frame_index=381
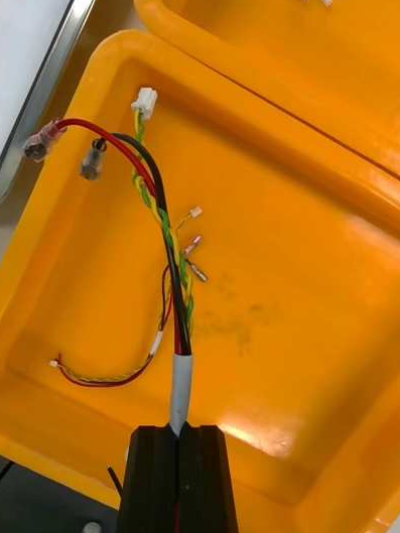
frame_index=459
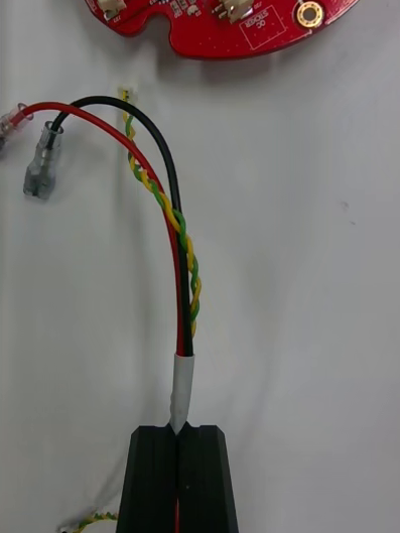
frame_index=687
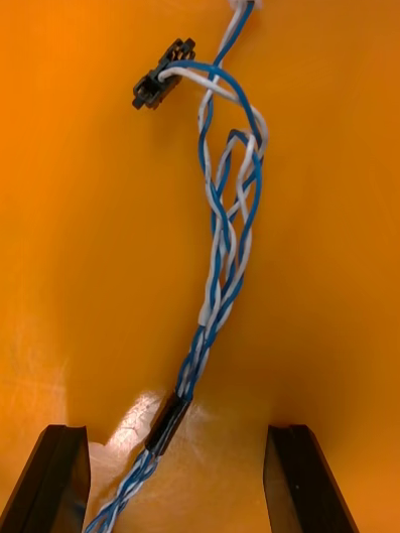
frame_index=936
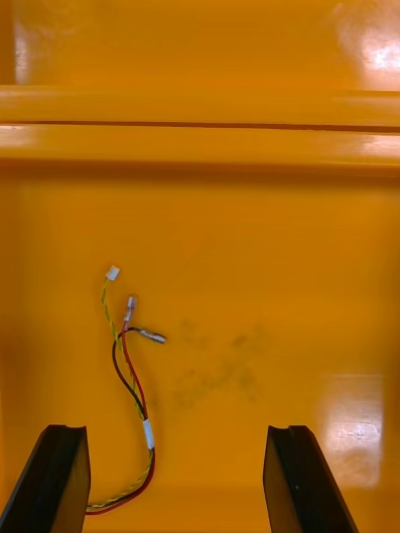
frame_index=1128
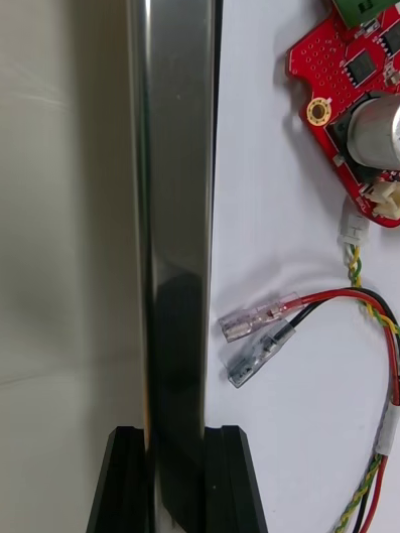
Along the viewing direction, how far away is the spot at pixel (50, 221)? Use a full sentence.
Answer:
Looking through the camera, the spot at pixel (50, 221) is about 9.6cm away.
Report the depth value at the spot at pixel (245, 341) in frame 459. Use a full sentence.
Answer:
The depth of the spot at pixel (245, 341) in frame 459 is 13.4cm.
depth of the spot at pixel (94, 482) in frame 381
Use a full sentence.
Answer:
The range from the camera to the spot at pixel (94, 482) in frame 381 is 30.2cm.
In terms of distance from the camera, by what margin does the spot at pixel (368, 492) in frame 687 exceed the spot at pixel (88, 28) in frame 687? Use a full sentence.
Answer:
From the camera, the spot at pixel (368, 492) in frame 687 is more distant than the spot at pixel (88, 28) in frame 687 by 2.9cm.
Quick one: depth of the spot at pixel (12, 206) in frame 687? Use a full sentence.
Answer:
In camera coordinates, the spot at pixel (12, 206) in frame 687 has a depth of 9.1cm.
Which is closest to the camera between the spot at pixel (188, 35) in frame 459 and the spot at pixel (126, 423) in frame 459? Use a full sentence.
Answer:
Between the spot at pixel (188, 35) in frame 459 and the spot at pixel (126, 423) in frame 459, the one more in the foreground is the spot at pixel (188, 35) in frame 459.
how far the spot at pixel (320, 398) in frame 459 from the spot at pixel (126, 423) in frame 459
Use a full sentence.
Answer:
The direct distance between the spot at pixel (320, 398) in frame 459 and the spot at pixel (126, 423) in frame 459 works out to 6.8cm.
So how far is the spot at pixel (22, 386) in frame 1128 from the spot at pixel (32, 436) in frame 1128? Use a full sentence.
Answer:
A straight line from the spot at pixel (22, 386) in frame 1128 to the spot at pixel (32, 436) in frame 1128 would be 1.9cm long.
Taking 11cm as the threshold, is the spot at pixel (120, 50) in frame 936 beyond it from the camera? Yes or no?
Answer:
yes
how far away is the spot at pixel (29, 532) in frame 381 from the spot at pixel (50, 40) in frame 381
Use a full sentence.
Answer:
The 3D distance between the spot at pixel (50, 40) in frame 381 and the spot at pixel (29, 532) in frame 381 comes to 158.5cm.
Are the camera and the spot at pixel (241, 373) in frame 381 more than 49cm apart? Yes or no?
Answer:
no
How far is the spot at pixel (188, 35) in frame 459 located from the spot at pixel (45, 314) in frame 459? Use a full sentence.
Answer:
In the real scene, the spot at pixel (188, 35) in frame 459 and the spot at pixel (45, 314) in frame 459 are separated by 9.2cm, point to point.
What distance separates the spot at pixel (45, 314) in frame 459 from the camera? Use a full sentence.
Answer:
As far as I can tell, the spot at pixel (45, 314) in frame 459 is 12.6cm from the camera.
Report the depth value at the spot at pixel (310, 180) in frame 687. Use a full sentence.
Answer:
The camera is separated from the spot at pixel (310, 180) in frame 687 by 8.5cm.
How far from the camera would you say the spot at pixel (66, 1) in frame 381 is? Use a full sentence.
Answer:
As far as I can tell, the spot at pixel (66, 1) in frame 381 is 26.0cm from the camera.
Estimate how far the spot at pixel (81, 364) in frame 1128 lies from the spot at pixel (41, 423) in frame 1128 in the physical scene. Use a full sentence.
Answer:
Measured point to point, the spot at pixel (41, 423) in frame 1128 and the spot at pixel (81, 364) in frame 1128 are 2.4cm apart.
